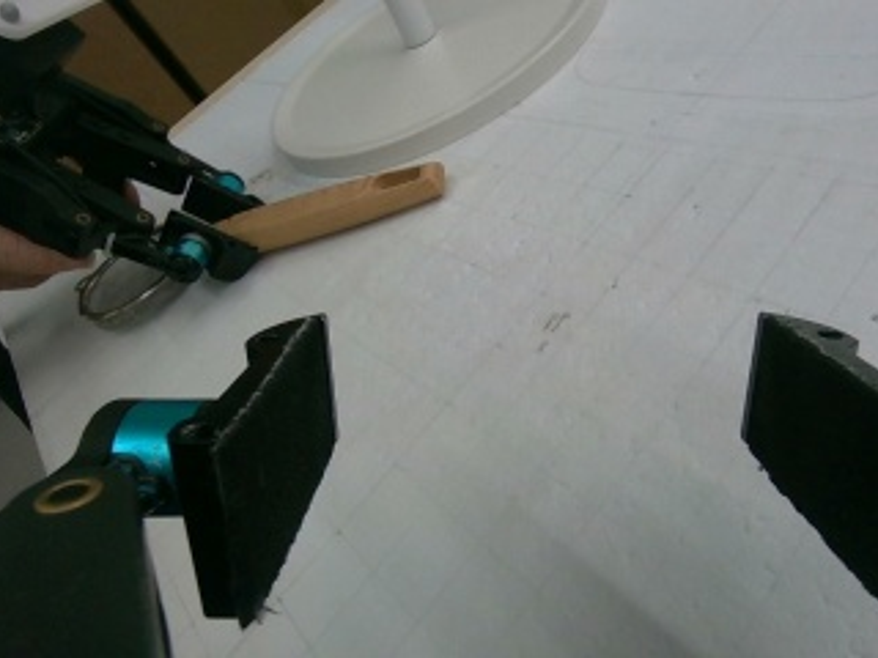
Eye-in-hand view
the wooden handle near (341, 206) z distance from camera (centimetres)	26.1
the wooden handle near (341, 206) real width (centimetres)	2.0
